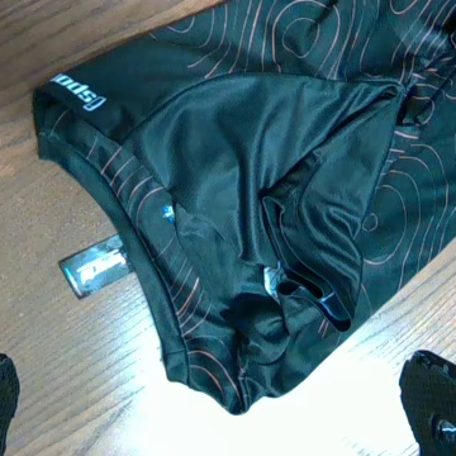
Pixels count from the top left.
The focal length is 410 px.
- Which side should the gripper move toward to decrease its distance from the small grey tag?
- left
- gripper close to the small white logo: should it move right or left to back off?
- right
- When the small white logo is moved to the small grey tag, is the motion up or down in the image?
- down
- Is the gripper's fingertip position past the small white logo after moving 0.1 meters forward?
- no
